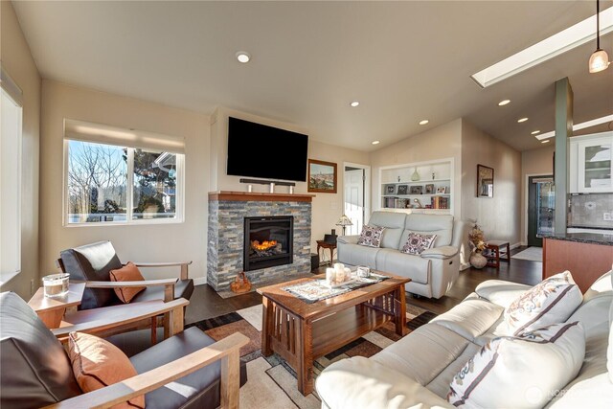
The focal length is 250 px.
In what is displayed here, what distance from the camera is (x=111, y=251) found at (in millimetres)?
2463

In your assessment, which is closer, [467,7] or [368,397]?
[368,397]

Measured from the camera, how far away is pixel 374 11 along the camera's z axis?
7.20 feet

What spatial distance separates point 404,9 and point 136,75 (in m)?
2.79

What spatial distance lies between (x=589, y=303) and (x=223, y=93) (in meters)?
3.74

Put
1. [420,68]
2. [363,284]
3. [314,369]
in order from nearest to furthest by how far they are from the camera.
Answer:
1. [314,369]
2. [363,284]
3. [420,68]

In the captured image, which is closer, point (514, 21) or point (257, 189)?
point (514, 21)

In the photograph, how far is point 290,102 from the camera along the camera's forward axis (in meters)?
3.58

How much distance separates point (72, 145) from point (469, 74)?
498 centimetres

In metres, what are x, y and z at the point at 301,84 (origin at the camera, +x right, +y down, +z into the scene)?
(-0.07, -1.52, 3.20)

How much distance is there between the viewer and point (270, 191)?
412 centimetres

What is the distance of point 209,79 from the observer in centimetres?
293

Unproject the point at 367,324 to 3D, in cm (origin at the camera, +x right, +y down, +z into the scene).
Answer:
(53, 104, 219)

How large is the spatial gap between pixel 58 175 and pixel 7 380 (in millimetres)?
2979

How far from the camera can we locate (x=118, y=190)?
10.5 feet

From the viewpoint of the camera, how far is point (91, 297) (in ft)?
6.32

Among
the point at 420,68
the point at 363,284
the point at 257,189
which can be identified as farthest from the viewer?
the point at 257,189

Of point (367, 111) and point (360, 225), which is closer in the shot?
point (367, 111)

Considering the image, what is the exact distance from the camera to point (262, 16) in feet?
7.11

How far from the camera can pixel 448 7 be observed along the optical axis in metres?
2.23

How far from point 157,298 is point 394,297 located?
7.02 feet

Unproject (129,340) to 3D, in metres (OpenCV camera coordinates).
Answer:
(-1.14, 0.88, 1.62)

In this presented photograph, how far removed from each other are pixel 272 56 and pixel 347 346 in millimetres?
2895
